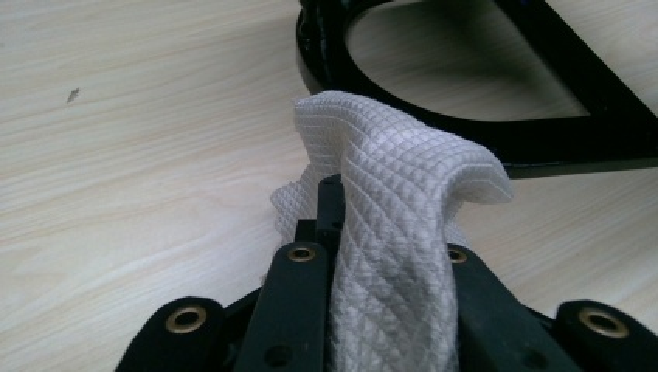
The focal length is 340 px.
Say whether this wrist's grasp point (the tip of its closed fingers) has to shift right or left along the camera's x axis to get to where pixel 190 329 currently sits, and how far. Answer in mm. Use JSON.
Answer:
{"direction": "left", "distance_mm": 34}

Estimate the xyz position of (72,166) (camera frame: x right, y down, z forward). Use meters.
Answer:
(-0.160, -0.012, 0.208)

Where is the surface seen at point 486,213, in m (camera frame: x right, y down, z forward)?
(0.092, 0.016, 0.196)

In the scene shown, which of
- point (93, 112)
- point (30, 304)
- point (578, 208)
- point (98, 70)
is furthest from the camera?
point (98, 70)

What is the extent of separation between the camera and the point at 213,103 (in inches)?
9.56

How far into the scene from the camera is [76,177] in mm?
204

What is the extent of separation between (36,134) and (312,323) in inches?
10.23

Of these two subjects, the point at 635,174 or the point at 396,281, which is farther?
the point at 635,174

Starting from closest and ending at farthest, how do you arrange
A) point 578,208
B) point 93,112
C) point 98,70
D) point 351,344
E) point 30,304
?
1. point 351,344
2. point 30,304
3. point 578,208
4. point 93,112
5. point 98,70

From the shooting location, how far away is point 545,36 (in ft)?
0.98

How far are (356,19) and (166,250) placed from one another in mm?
254

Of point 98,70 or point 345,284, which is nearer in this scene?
point 345,284

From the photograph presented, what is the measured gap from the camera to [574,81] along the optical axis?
10.39 inches

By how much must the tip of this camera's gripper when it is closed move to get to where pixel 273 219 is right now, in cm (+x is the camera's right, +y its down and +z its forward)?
(-4.0, 1.1, 7.7)

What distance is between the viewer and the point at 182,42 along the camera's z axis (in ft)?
0.93

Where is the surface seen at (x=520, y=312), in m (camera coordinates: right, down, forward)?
(0.035, 0.023, 0.061)

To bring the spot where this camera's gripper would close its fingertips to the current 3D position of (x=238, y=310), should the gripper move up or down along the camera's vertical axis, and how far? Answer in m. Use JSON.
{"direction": "down", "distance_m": 0.018}

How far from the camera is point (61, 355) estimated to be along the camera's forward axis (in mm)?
149

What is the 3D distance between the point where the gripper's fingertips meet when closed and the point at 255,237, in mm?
89

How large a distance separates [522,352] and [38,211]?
0.24 m

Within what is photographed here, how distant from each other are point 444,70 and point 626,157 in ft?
0.44

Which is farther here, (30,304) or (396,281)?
(30,304)

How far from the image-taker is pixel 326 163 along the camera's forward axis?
0.12 meters

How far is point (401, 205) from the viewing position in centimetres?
7.3

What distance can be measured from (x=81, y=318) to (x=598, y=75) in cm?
37.8

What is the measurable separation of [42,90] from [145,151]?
109 millimetres

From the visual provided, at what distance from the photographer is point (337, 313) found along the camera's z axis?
6.7cm
